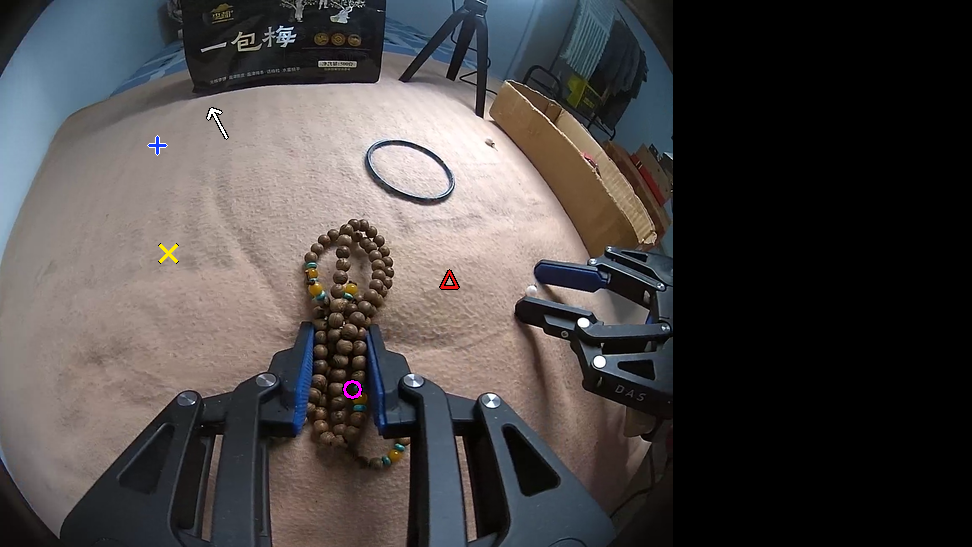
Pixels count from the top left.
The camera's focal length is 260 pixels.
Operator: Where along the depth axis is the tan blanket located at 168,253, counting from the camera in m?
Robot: Around 0.132 m.
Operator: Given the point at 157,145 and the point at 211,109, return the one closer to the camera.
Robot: Looks like the point at 157,145.
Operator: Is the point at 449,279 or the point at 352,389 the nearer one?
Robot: The nearer one is the point at 352,389.
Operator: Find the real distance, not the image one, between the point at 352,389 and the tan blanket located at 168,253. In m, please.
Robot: About 0.127 m.
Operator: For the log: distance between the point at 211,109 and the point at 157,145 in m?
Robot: 0.071 m
